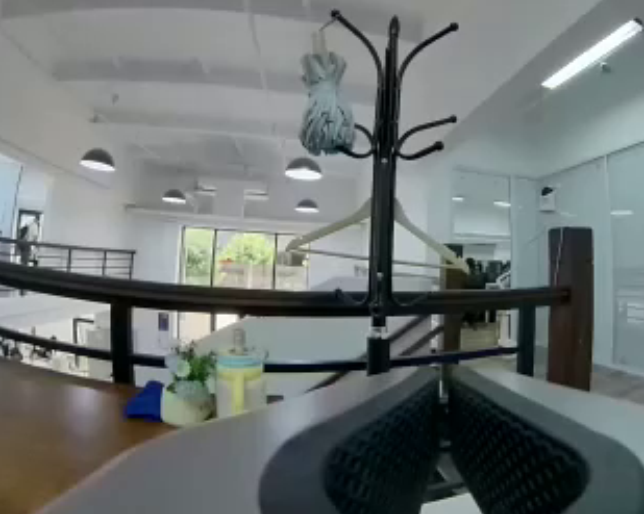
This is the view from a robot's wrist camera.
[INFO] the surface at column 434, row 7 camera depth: 2.5 m
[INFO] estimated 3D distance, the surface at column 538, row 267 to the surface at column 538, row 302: 3.3 m
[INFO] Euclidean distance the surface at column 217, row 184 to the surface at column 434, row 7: 5.7 m
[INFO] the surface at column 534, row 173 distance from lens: 3.6 m
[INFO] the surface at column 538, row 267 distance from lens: 3.6 m
